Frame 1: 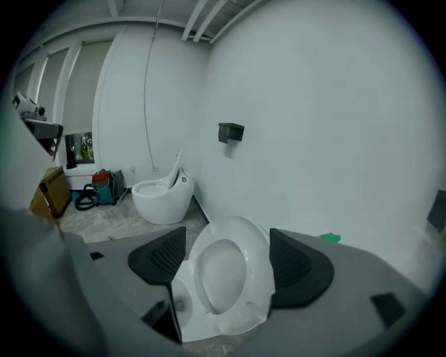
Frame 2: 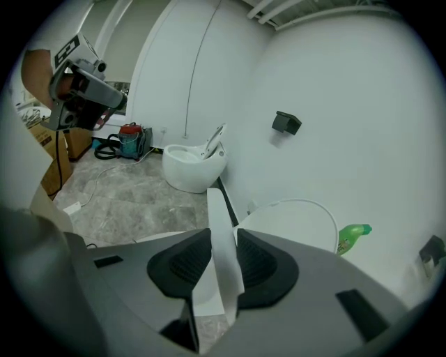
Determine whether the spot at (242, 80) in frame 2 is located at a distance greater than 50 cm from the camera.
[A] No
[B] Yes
B
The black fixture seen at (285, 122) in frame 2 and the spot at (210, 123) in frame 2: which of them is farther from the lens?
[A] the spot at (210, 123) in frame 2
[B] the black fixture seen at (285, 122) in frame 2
A
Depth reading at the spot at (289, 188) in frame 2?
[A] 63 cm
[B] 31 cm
A
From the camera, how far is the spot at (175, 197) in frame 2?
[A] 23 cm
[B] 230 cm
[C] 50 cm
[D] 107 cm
D
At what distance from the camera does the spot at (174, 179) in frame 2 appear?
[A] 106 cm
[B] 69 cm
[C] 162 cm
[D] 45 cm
A
